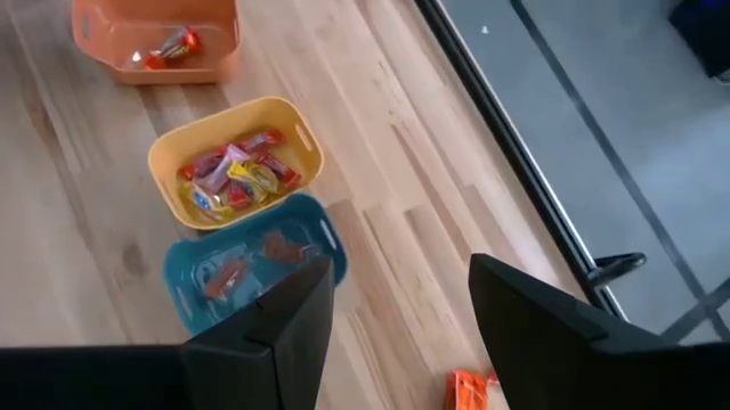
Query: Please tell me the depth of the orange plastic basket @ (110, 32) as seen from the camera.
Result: 42.4 centimetres
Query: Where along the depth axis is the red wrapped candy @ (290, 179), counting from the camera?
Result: 42.0 centimetres
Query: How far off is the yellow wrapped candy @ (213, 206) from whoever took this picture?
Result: 38.8 centimetres
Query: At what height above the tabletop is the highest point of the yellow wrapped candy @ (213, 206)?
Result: 2.4 centimetres
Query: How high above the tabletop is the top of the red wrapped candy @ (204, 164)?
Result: 2.1 centimetres
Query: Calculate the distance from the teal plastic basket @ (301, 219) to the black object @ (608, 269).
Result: 40.8 centimetres
